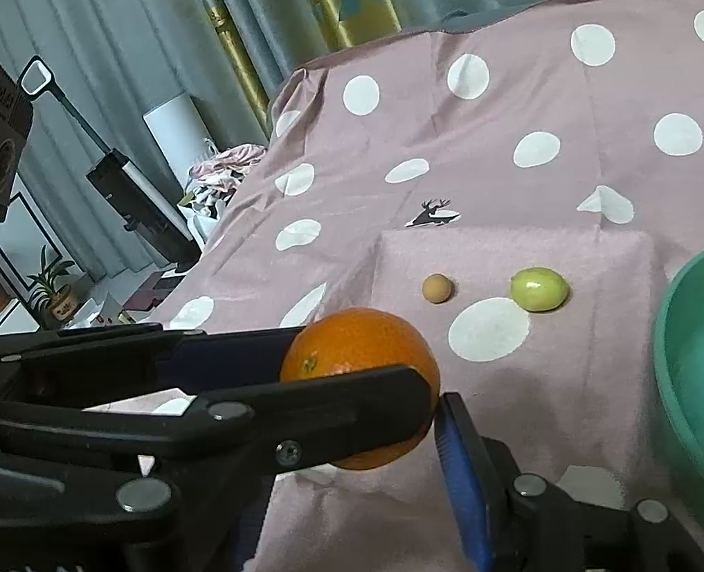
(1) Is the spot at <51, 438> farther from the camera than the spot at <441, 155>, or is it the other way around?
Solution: Looks like the spot at <441, 155>.
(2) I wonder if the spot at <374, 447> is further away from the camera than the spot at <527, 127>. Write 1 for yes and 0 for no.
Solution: 0
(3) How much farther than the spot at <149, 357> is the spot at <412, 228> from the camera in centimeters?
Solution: 31.9 cm.
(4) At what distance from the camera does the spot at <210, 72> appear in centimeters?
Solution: Estimated at 120.1 cm.
